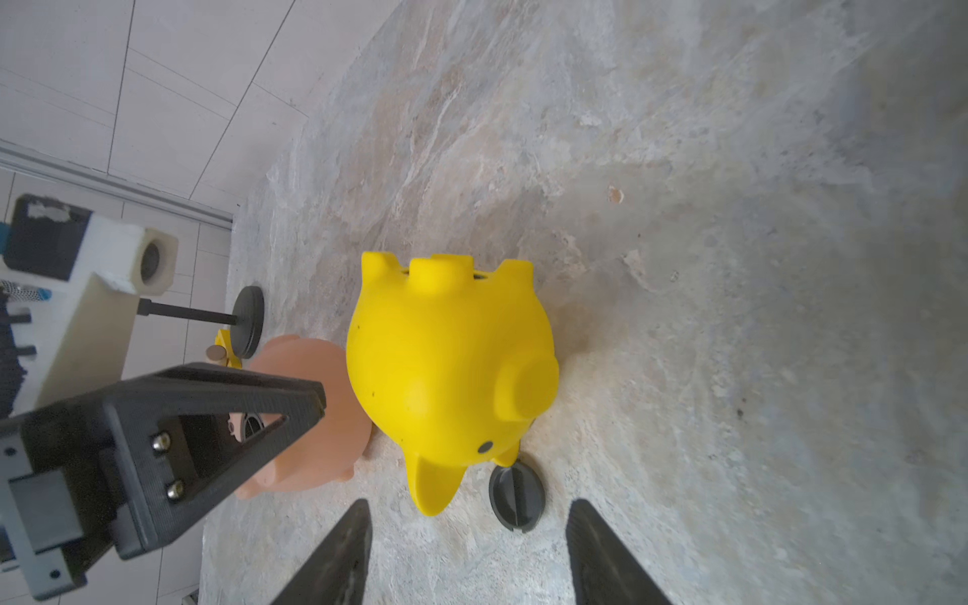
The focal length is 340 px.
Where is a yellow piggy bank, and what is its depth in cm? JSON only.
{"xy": [450, 367], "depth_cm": 13.5}
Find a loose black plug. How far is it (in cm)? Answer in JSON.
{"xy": [518, 497], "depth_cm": 20.2}
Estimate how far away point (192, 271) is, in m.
0.763
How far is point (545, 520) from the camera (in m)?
0.195
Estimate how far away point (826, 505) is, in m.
0.125
